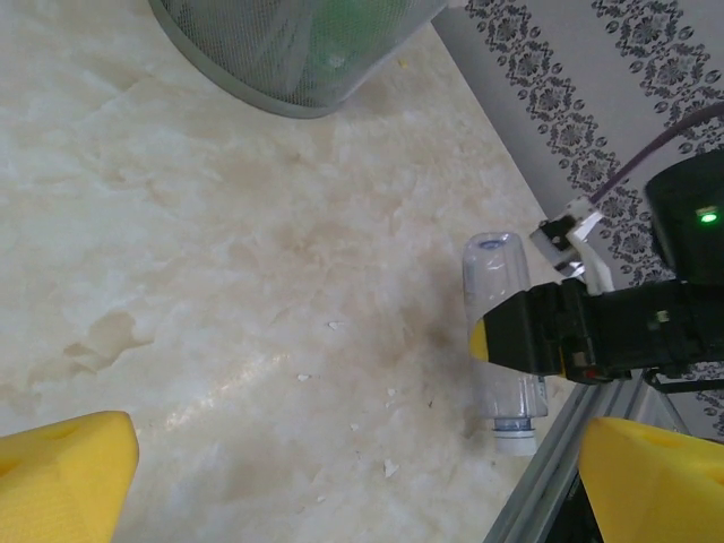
<question>Say whether the bottle located at x=509, y=396 is less than 20 cm from the pincer tips.</question>
<answer>No.</answer>
